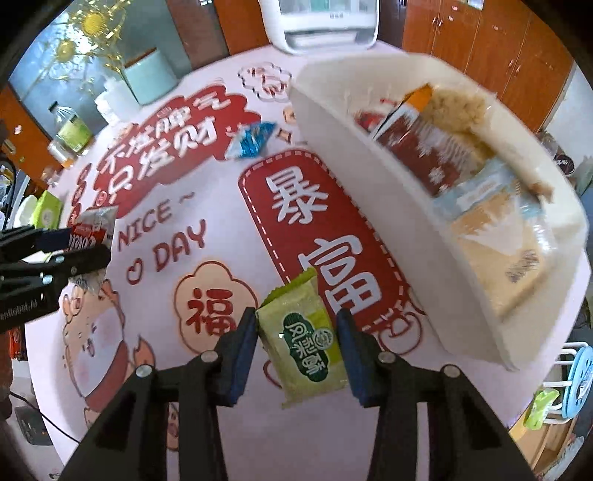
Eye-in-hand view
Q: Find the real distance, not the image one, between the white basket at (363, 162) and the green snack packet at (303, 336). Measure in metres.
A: Around 0.119 metres.
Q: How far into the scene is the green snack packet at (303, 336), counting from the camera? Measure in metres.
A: Looks like 0.107 metres.
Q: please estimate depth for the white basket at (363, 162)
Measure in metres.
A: It's roughly 0.144 metres from the lens.
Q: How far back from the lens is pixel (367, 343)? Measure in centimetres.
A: It's about 8.8 centimetres away.
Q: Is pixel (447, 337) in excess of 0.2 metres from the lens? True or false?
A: false
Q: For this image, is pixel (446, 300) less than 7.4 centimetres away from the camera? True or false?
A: false
